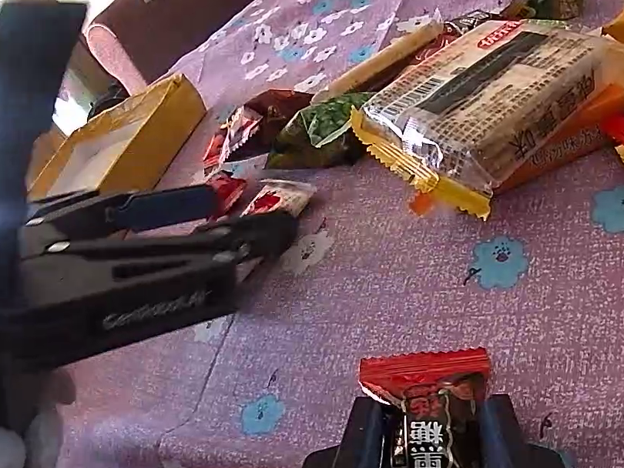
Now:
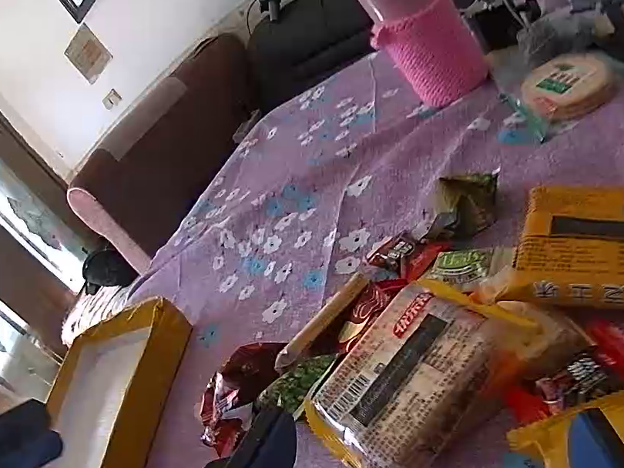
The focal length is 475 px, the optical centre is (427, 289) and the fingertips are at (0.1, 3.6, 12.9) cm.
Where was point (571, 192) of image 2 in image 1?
out of view
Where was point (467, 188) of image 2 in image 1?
out of view
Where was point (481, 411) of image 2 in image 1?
[571, 143]
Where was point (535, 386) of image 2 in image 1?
out of view
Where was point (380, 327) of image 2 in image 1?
[460, 44]
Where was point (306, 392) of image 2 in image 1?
[350, 111]
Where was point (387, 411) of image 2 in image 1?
[467, 102]
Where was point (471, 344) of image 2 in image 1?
[579, 49]
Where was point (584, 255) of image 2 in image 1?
out of view
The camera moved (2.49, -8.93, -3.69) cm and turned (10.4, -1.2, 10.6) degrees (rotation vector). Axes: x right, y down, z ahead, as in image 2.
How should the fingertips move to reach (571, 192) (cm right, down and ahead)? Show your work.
Same point in image 1: out of view, so can't triangulate
Estimated depth ≈ 23.6 cm
Right of the camera ≈ 7.5 cm
Down from the camera ≈ -5.0 cm
Offset = (right, down, depth) - fingertips = (7.5, -5.0, 23.6) - (0.1, 3.6, 12.9) = (7.4, -8.6, 10.7) cm
Is that point where the fingertips would close? no
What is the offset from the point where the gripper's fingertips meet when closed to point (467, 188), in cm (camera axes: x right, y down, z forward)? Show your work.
Same point in image 1: out of view, so can't triangulate
Estimated depth ≈ 28.6 cm
Right of the camera = (x - centre x) × depth / focal length = (467 - 427) × 28.6 / 475 = 2.4 cm
Down from the camera = (y - centre y) × depth / focal length = (188 - 289) × 28.6 / 475 = -6.1 cm
Offset = (right, down, depth) - fingertips = (2.4, -6.1, 28.6) - (0.1, 3.6, 12.9) = (2.3, -9.7, 15.7) cm
Is that point where the fingertips would close? no
